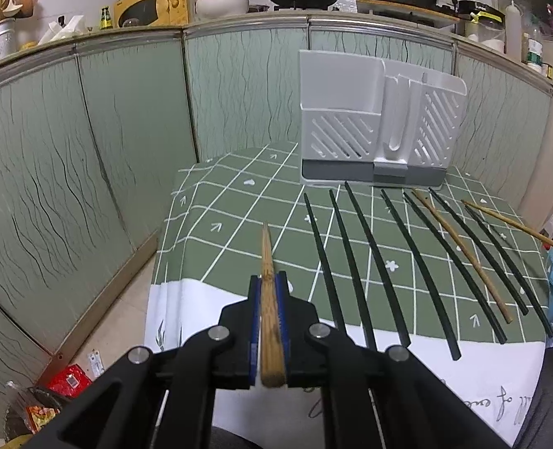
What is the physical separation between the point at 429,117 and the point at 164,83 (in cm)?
78.0

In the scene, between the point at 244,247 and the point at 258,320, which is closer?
the point at 258,320

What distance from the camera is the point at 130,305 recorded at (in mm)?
693

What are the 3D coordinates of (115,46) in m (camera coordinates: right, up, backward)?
(-0.424, 0.478, -0.455)

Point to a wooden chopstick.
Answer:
[268, 272]

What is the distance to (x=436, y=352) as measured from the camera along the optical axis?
0.524 feet

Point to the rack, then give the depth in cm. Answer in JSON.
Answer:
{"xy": [381, 120], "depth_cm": 29.3}

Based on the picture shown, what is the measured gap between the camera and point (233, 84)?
0.762 metres

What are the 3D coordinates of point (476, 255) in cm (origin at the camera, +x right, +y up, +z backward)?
(24.4, -3.8, -23.8)

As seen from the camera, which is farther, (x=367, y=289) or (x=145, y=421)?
(x=367, y=289)

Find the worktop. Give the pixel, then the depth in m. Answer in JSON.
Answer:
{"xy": [232, 237], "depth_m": 0.270}

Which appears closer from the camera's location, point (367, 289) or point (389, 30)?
point (367, 289)

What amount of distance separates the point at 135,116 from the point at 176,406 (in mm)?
785

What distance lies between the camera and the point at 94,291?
582mm

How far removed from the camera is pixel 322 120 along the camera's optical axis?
294 mm

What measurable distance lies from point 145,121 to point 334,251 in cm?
71.0

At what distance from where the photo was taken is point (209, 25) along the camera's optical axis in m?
0.639

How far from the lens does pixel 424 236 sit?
26.7 cm

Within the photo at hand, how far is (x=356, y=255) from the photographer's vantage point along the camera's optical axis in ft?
0.815
